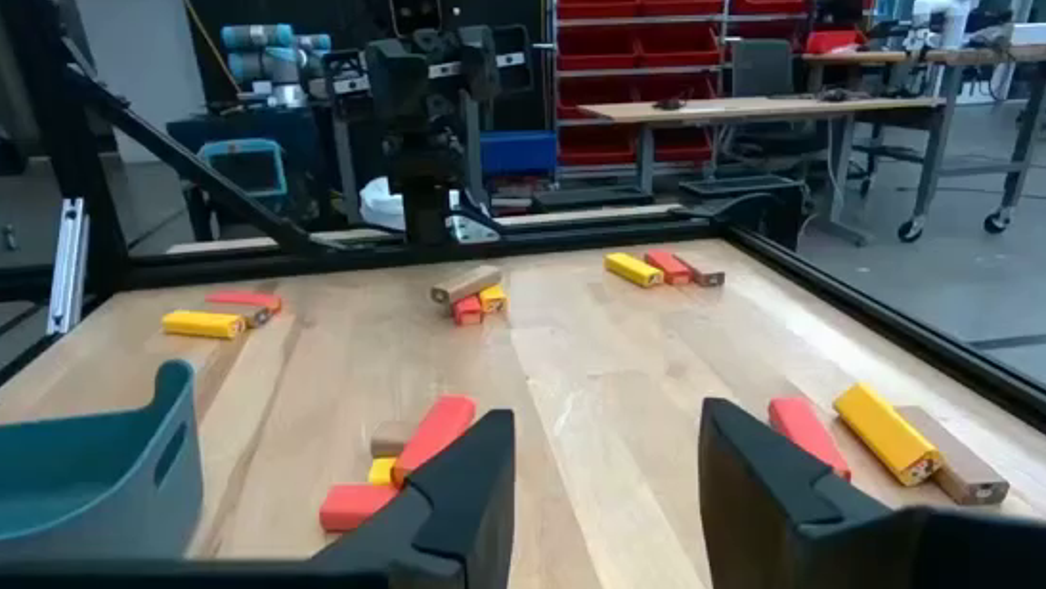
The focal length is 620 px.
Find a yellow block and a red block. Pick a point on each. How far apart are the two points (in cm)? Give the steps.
Yellow block: pixel (907, 454), depth ≈ 33.8 cm
Red block: pixel (448, 417), depth ≈ 37.1 cm
Offset across the image ≈ 25.6 cm
Depth offset = 37.1 - 33.8 = 3.3 cm
Straight-line distance = √(offset across the image² + depth offset²) = √(25.6² + 3.3²) = 25.8 cm
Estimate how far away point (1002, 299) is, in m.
2.550
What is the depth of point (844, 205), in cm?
388.9
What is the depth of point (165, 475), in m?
0.282
